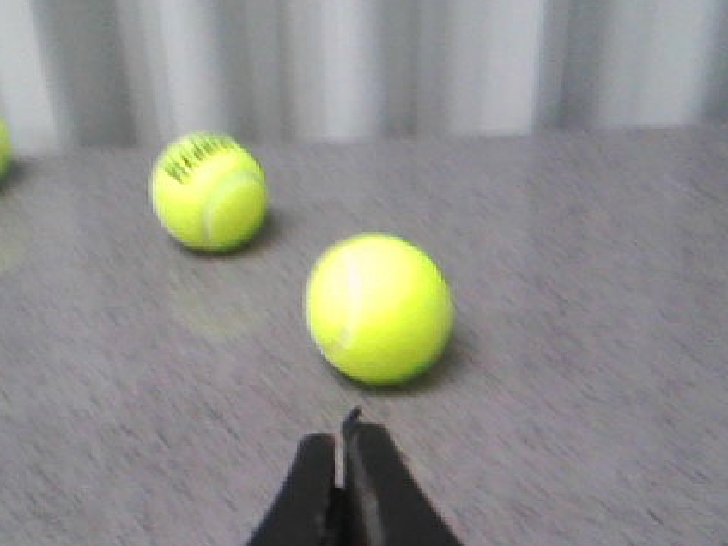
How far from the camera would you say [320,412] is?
38.1 centimetres

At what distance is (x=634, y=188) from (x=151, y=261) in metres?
0.325

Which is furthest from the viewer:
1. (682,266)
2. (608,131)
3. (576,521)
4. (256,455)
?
(608,131)

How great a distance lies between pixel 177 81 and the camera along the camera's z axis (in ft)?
2.161

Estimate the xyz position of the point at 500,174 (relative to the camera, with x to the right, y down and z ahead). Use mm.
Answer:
(97, -71, 608)

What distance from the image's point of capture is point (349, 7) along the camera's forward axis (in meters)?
0.631

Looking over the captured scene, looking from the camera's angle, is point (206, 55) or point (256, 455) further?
point (206, 55)

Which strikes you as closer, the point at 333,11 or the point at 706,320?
the point at 706,320

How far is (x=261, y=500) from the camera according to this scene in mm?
336

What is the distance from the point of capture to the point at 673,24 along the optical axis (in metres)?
0.665

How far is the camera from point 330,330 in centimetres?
37.6

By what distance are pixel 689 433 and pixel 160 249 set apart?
0.312 metres

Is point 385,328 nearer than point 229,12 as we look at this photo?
Yes

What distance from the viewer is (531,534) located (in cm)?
32.2

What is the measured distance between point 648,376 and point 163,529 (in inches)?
9.04

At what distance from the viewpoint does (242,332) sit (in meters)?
0.438

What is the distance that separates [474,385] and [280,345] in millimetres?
100

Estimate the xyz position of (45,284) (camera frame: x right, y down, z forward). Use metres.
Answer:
(-0.183, 0.006, 0.481)

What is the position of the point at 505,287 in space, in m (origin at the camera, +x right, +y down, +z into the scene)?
(0.079, 0.008, 0.473)

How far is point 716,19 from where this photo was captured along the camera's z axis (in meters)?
0.662

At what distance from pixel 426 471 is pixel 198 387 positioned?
0.118 m

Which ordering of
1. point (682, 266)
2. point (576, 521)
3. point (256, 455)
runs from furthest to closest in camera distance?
1. point (682, 266)
2. point (256, 455)
3. point (576, 521)

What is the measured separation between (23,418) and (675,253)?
368mm
